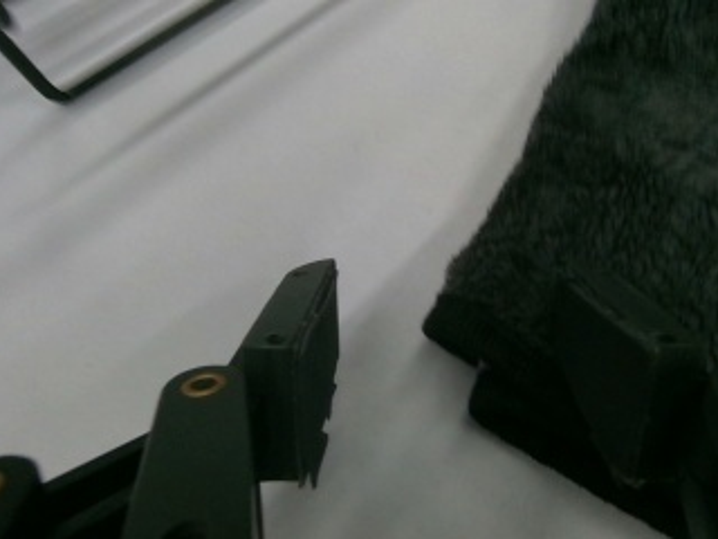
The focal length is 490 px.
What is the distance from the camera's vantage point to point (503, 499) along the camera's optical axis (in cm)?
10.8

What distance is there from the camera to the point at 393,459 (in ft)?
0.368

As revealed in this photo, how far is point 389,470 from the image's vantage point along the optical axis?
11.1cm

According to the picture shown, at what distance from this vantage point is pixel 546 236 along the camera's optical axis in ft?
0.319

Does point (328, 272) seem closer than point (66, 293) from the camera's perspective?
Yes

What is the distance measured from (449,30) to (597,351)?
13.0cm

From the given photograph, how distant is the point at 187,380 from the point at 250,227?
7.3cm

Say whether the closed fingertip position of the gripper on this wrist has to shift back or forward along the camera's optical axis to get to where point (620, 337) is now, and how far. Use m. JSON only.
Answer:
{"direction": "back", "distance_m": 0.041}

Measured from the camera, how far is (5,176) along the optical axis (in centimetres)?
14.3

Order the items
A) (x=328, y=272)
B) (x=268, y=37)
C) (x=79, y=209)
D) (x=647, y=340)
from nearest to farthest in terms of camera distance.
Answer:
(x=647, y=340) < (x=328, y=272) < (x=79, y=209) < (x=268, y=37)

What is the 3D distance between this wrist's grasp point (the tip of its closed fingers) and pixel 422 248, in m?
0.025

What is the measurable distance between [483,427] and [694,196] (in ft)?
0.255

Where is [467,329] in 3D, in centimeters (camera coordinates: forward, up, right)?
(9.3, -1.2, 2.1)

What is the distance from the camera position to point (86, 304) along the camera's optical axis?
0.128m

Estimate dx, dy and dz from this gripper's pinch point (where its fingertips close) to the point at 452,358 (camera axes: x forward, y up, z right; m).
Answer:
(0.010, -0.016, 0.005)

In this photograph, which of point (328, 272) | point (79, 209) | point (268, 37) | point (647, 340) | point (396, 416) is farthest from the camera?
point (268, 37)

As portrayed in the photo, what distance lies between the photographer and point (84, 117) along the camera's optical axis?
15.1cm

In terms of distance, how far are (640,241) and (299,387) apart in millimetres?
75

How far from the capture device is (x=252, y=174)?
14.3 centimetres

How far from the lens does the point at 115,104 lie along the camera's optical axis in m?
0.152

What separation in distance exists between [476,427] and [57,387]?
0.330 feet

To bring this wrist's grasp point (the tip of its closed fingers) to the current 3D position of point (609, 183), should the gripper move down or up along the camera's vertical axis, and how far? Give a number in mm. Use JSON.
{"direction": "up", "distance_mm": 25}

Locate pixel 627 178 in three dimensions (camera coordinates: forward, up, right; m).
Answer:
(0.107, 0.021, 0.062)

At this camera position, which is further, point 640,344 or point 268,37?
point 268,37

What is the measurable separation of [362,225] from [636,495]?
8.9cm

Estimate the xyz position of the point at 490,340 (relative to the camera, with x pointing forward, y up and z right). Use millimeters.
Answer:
(92, -14, 25)
